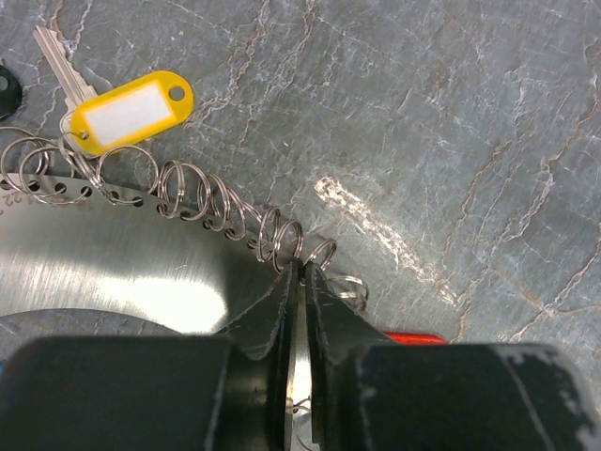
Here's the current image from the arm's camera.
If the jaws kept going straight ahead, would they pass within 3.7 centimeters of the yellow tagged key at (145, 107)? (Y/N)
N.
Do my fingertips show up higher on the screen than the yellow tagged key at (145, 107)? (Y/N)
N.
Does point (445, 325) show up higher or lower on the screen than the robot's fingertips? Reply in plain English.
Point (445, 325) is lower in the photo.
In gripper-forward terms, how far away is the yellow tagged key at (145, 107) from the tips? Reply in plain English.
Projected onto the approach axis, the distance from the fingertips to the yellow tagged key at (145, 107) comes to 4.8 centimeters.
